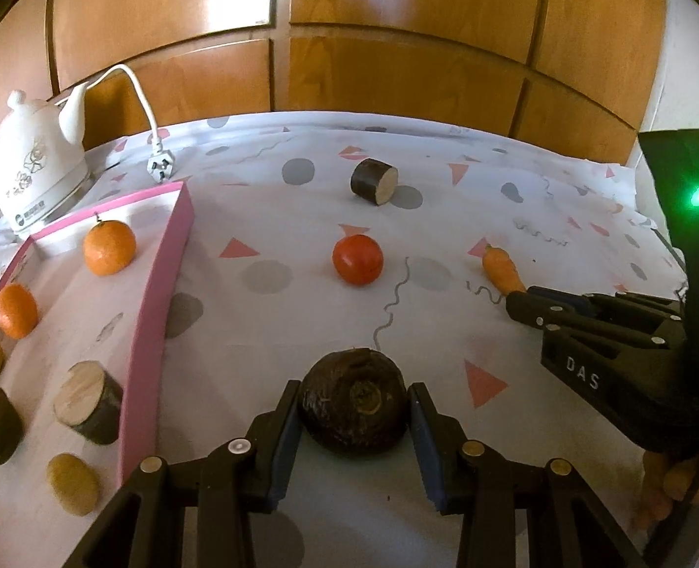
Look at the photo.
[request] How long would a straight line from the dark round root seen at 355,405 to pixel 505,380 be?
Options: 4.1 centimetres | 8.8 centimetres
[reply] 8.8 centimetres
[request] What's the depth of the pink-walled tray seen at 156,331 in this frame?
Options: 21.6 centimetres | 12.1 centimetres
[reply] 12.1 centimetres
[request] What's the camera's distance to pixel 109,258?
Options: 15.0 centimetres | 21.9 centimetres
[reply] 15.0 centimetres
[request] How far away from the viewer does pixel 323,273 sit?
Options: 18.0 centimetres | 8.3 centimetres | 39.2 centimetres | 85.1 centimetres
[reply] 18.0 centimetres
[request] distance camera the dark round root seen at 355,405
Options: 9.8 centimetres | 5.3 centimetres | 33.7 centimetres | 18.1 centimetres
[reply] 9.8 centimetres
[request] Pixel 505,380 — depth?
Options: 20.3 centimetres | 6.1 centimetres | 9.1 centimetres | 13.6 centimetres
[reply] 13.6 centimetres
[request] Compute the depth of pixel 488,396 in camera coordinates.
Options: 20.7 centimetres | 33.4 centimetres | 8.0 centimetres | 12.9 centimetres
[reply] 12.9 centimetres
